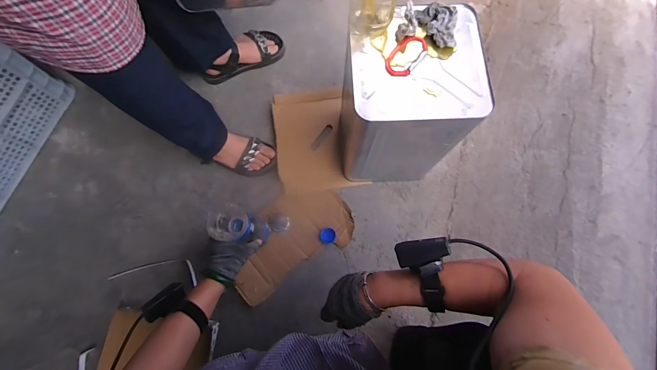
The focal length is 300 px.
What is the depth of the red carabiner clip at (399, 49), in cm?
51.1
